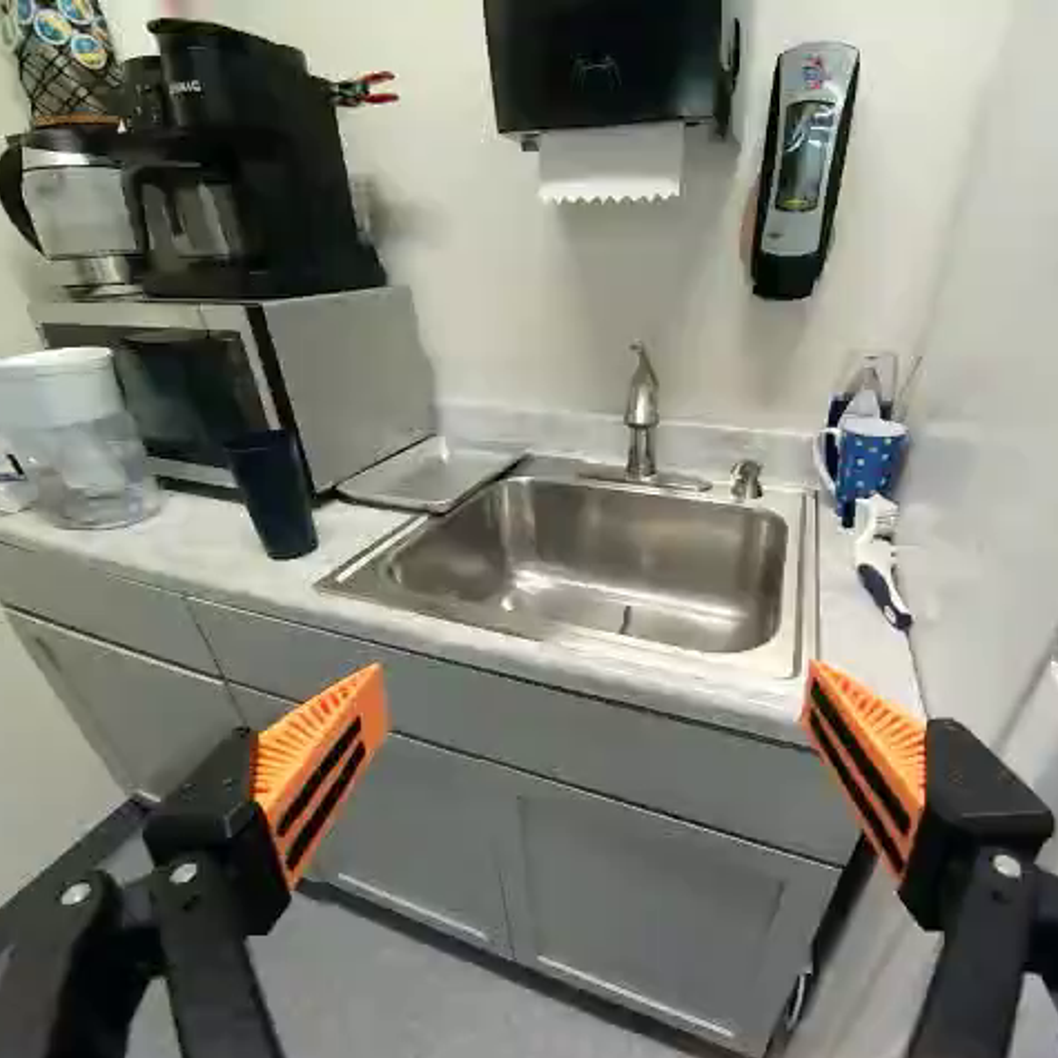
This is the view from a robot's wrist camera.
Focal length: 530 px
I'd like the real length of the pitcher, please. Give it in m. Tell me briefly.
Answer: 0.26 m.
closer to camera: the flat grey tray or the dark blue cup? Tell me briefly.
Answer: Looks like the dark blue cup.
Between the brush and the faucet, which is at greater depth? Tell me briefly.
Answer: The faucet sits farther back.
